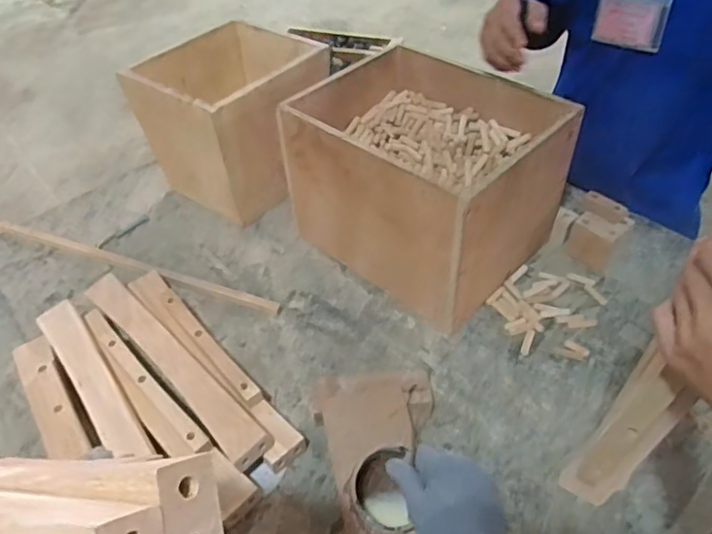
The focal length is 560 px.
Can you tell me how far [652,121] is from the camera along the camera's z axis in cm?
83.5

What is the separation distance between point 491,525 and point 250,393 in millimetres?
328

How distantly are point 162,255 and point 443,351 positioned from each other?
0.489 metres

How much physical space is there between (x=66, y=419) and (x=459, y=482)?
451 mm

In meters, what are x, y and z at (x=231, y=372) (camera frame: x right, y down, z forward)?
(-0.155, 0.131, 0.699)

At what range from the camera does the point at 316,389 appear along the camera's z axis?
691mm

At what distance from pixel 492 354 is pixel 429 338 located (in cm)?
8.7

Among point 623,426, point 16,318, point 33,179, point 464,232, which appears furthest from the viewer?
point 33,179

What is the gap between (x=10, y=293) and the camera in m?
0.887

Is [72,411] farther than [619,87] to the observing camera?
No

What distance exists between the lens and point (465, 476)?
47.6 centimetres

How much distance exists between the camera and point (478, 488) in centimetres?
46.7

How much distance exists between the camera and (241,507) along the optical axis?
61.2 centimetres

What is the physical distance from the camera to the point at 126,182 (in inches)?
43.13

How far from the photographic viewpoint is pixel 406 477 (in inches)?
19.92

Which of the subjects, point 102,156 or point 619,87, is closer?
point 619,87

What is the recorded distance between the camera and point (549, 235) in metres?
0.894

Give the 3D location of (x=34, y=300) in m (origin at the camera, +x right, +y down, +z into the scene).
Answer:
(-0.500, 0.052, 0.873)

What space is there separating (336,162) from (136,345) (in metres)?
0.357

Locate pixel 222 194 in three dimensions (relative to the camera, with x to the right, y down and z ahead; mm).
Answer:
(-220, -119, 925)

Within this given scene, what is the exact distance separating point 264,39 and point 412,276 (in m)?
0.538

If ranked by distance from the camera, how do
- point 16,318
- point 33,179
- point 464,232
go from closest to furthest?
1. point 464,232
2. point 16,318
3. point 33,179

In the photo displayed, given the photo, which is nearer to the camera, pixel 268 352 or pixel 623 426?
pixel 623 426
